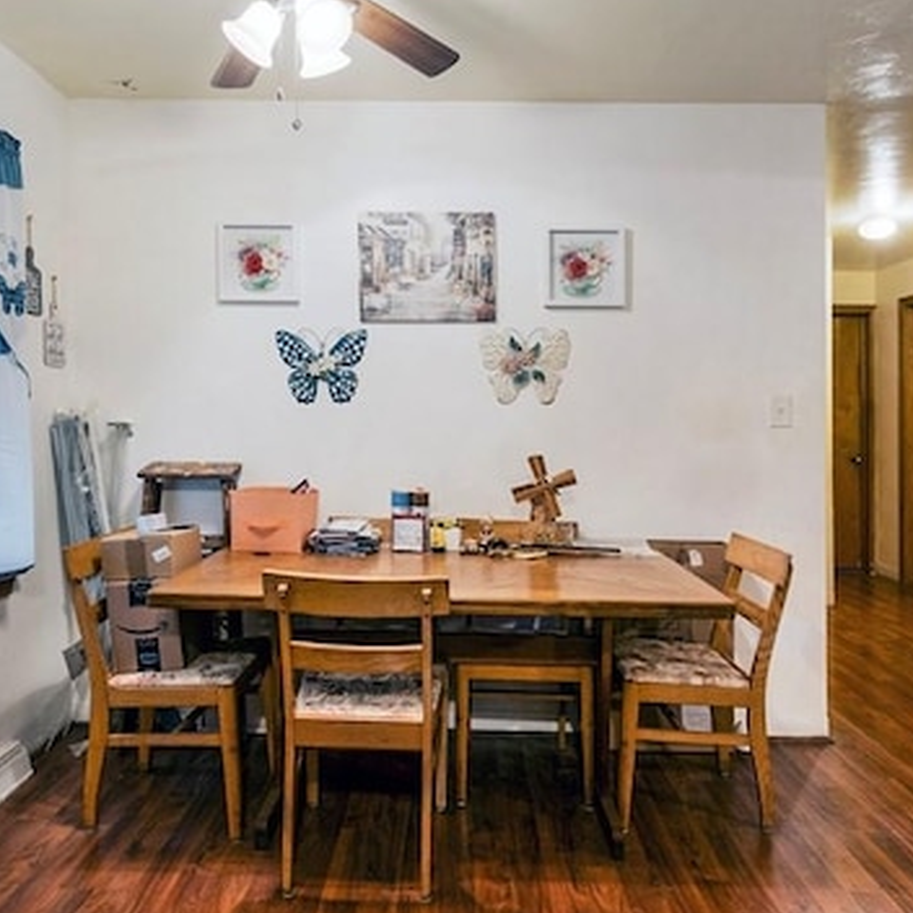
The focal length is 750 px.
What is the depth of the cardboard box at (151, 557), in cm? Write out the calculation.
Endpoints: (101, 557), (202, 551)
Actual size ~ 33.5 cm
Apparent size = sqrt((202 - 101)**2 + (557 - 551)**2) = 101 px
Distance from the camera = focal length * actual size / apparent size = 750 * 33.5 / 101 = 248.8 cm
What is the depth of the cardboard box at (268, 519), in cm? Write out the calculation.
Endpoints: (228, 519), (319, 519)
Actual size ~ 32.7 cm
Apparent size = 319 - 228 = 91 px
Distance from the camera = focal length * actual size / apparent size = 750 * 32.7 / 91 = 269.5 cm
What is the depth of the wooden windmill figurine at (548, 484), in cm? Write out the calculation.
Endpoints: (565, 469), (540, 523)
Actual size ~ 22.8 cm
Apparent size = sqrt((565 - 540)**2 + (523 - 469)**2) = 60 px
Distance from the camera = focal length * actual size / apparent size = 750 * 22.8 / 60 = 285.0 cm
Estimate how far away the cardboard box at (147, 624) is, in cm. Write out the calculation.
Endpoints: (144, 580), (144, 672)
Actual size ~ 29.9 cm
Apparent size = 672 - 580 = 92 px
Distance from the camera = focal length * actual size / apparent size = 750 * 29.9 / 92 = 243.8 cm
